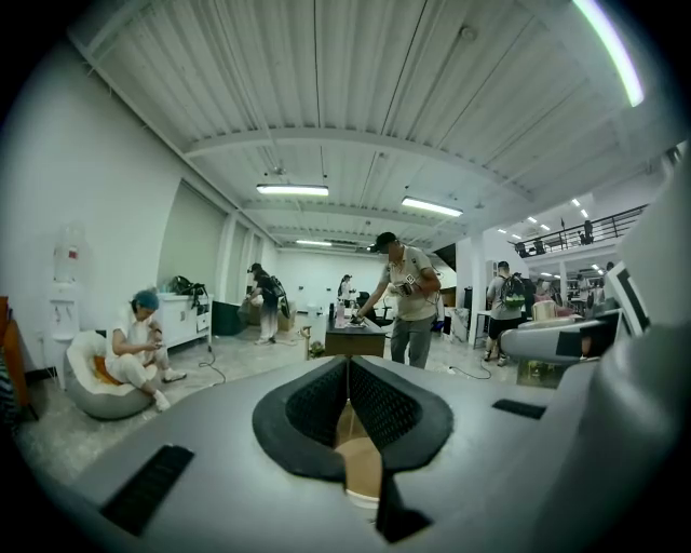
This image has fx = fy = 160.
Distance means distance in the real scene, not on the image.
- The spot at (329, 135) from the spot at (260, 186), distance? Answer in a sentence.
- It comes to 1.35 m.
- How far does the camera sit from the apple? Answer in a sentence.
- I don't see any apple in this image.
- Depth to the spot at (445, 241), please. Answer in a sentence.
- Its depth is about 4.31 m.
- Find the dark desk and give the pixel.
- (353, 341)
